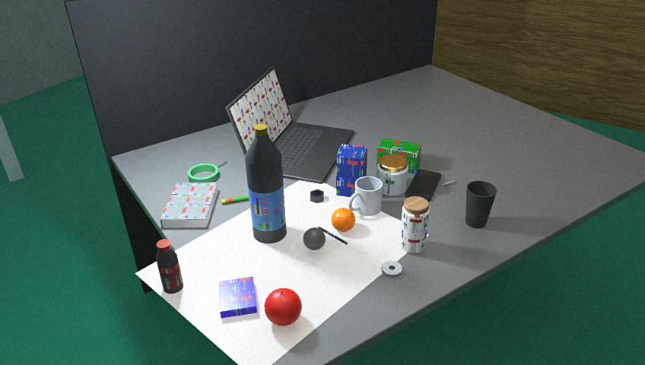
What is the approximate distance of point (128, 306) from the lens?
6.636 feet

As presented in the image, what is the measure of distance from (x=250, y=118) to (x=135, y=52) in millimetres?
408

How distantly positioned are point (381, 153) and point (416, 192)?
177mm

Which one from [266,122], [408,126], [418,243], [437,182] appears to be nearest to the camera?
[418,243]

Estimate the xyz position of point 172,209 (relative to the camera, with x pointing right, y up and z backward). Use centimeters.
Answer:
(-40.7, -7.3, -144.1)

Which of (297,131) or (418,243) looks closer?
(418,243)

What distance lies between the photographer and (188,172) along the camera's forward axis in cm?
161.4

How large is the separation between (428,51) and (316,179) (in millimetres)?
1080

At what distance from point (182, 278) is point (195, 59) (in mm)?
834

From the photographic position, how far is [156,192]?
1.566 metres

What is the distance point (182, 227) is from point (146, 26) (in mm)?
654

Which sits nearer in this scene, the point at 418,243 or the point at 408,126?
the point at 418,243

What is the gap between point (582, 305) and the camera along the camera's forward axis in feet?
6.523

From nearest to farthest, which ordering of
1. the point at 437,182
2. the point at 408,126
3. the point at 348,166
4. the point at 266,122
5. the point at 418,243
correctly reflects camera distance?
1. the point at 418,243
2. the point at 348,166
3. the point at 437,182
4. the point at 266,122
5. the point at 408,126

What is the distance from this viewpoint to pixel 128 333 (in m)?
1.910

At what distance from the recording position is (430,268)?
1.274m

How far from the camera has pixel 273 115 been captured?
5.866 feet

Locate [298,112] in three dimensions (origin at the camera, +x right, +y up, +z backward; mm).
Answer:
(-91, 266, -2011)

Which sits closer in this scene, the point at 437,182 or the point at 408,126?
the point at 437,182

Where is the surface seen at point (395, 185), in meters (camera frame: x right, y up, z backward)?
(0.205, -0.008, -1.501)

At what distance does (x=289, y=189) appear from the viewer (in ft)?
5.139

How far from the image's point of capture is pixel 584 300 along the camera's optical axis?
200.7cm

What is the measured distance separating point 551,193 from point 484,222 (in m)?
0.282
